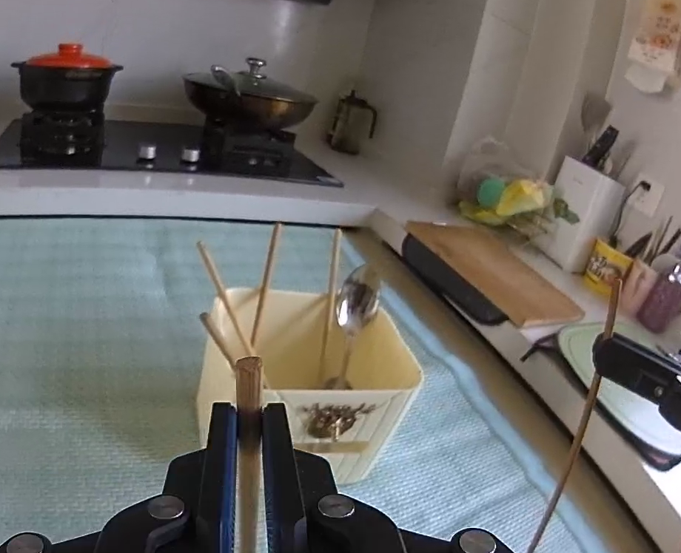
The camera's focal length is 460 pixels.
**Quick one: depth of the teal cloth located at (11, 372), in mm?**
The depth is 360 millimetres.

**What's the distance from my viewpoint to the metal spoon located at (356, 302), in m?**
0.419 metres or so.

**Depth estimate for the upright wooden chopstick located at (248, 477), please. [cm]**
Looks like 11.2 centimetres.

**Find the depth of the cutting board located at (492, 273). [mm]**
The depth is 753 millimetres.

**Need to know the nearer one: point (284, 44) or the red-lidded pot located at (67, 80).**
The red-lidded pot located at (67, 80), it seems.

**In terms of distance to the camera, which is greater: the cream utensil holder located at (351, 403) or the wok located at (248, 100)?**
The wok is the farther one.

